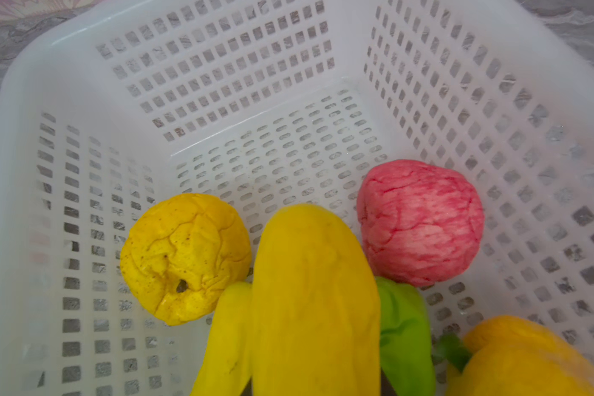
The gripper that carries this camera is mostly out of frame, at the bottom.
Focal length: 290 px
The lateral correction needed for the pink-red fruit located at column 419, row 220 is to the right.
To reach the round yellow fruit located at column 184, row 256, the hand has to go left.
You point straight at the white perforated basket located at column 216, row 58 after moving 76 mm left and 91 mm up.
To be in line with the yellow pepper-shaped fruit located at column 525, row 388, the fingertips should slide 80 mm right.
